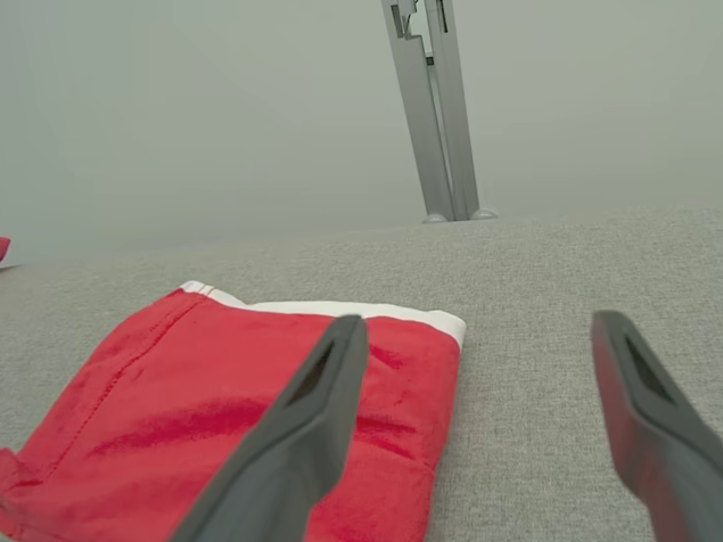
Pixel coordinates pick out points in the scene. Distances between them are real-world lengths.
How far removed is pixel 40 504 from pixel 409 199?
0.625 m

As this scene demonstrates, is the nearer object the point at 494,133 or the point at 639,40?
the point at 639,40

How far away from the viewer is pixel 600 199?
0.701 metres

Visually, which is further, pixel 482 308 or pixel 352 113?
pixel 352 113

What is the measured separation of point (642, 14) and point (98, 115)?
28.31 inches

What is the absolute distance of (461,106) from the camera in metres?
0.694

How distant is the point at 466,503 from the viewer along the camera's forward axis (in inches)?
8.69

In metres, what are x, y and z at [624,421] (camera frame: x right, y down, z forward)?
(0.040, 0.023, 0.080)

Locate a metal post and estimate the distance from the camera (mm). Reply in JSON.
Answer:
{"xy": [429, 49], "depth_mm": 671}

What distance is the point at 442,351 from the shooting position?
0.259m

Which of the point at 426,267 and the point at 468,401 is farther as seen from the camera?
the point at 426,267

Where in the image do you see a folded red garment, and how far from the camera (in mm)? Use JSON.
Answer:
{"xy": [185, 411], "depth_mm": 235}

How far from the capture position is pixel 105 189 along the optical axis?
907mm

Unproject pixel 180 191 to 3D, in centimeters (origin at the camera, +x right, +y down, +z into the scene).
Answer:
(-25.8, -11.4, 87.2)

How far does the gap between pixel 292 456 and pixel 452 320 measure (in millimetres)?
209

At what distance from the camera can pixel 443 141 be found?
726 mm

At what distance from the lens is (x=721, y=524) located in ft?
0.192

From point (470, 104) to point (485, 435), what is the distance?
0.532 m

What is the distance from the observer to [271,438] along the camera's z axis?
82 mm
